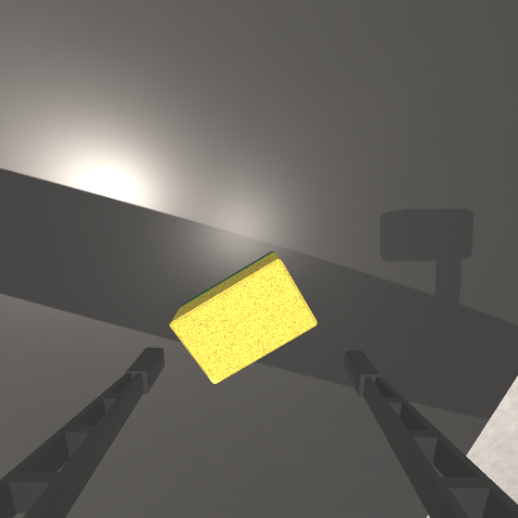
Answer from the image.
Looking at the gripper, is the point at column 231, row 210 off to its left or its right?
left
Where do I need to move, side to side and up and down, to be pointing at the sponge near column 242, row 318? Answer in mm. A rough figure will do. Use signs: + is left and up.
+9, +9
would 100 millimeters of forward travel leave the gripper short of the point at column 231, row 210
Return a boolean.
false
